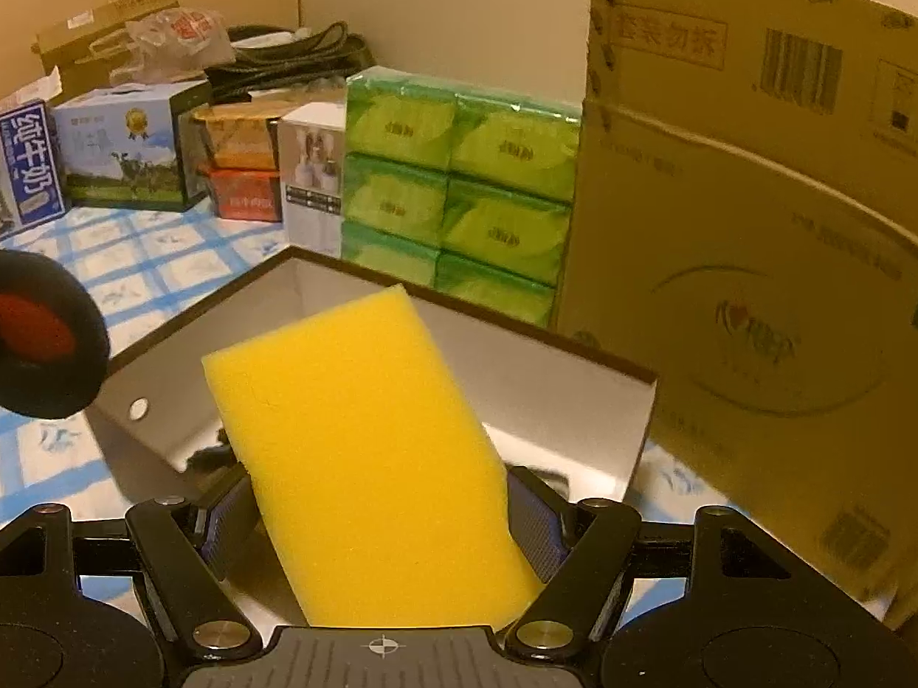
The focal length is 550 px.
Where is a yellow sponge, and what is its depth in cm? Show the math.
Position in the image: (369, 460)
Edges: (267, 527), (485, 436)
Apparent size = sqrt((485 - 267)**2 + (527 - 436)**2) = 236 px
Actual size ~ 5.9 cm
Depth = focal length * actual size / apparent size = 550 * 5.9 / 236 = 13.8 cm
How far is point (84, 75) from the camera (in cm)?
115.6
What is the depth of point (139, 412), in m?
0.41
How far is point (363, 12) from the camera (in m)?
1.42
